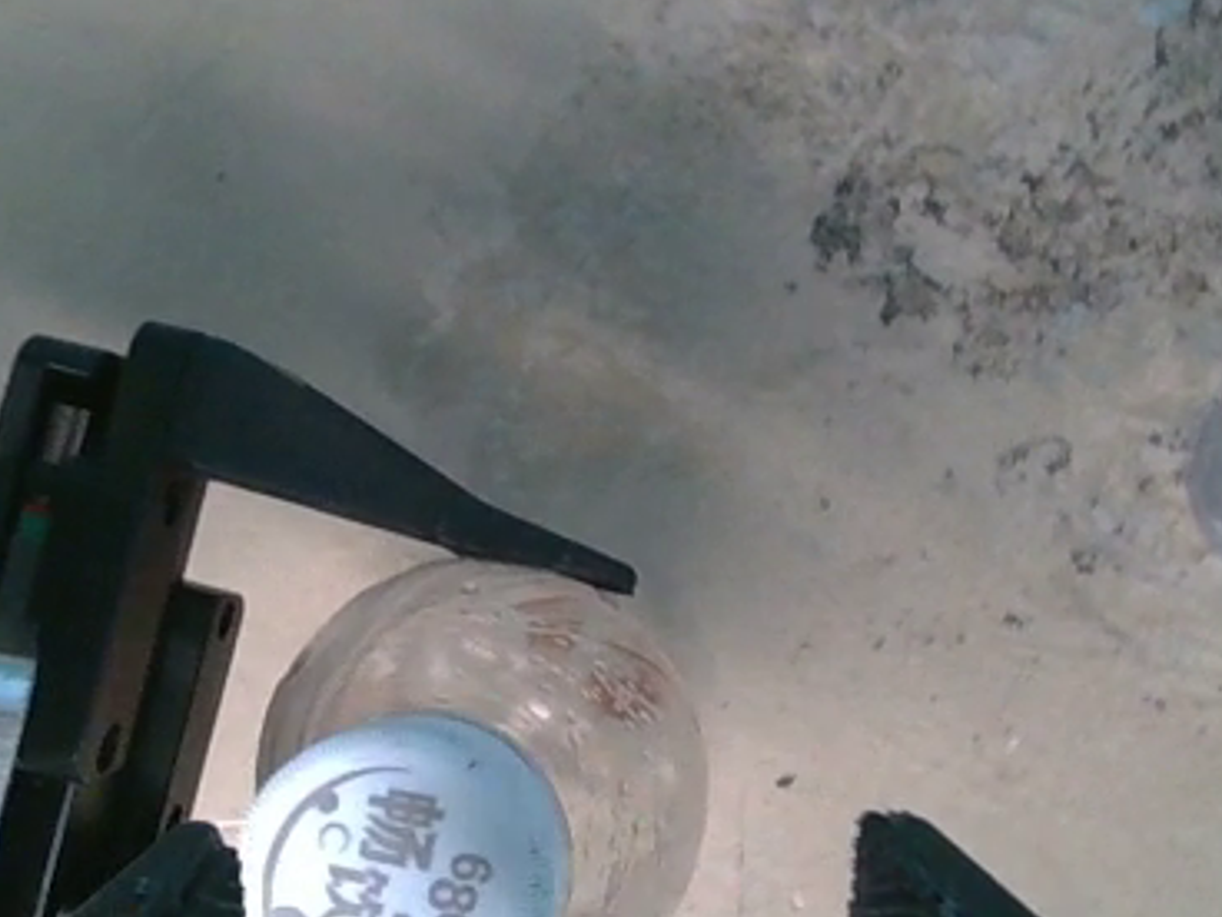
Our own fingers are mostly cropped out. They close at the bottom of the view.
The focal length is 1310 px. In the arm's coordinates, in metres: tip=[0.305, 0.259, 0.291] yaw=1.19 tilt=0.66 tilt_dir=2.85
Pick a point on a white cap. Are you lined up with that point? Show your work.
White cap: at (406, 892)
Where the gripper would land if lowered straight down: (570, 841)
Gap right in the image ≈ -0.015 m
Gap up in the image ≈ -0.004 m
Image right, in the arm's axes = (cos(yaw), sin(yaw)) = (cos(1.19), sin(1.19)) = (0.372, 0.928)
Image up, in the arm's axes = (-sin(yaw), cos(yaw)) = (-0.928, 0.372)
Move = gap right * image right + gap up * image up = -0.015 * (0.372, 0.928) + (-0.004) * (-0.928, 0.372) = (-0.002, -0.015) m
New position = tip + move = (0.305, 0.259) + (-0.002, -0.015) = (0.303, 0.244) m
Distance to move = sqrt((-0.002)^2 + (-0.015)^2) = 0.015 m
Lined up (within 0.02 m)? 0.015 < 0.02, so yes
